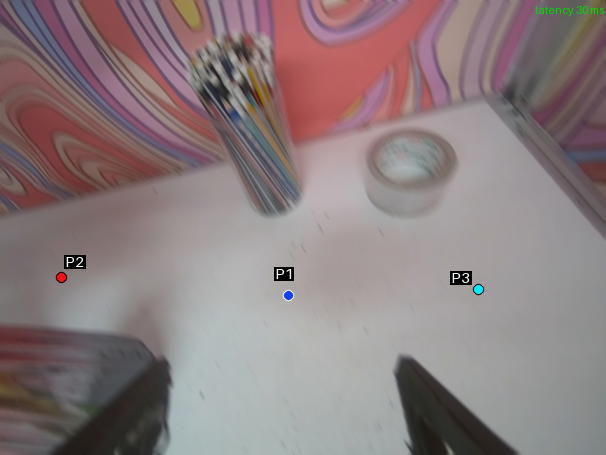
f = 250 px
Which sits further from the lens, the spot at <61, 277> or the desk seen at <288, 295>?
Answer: the spot at <61, 277>
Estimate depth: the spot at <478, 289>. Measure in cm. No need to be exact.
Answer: roughly 27 centimeters
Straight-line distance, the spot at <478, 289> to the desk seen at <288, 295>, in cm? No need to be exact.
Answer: roughly 20 centimeters
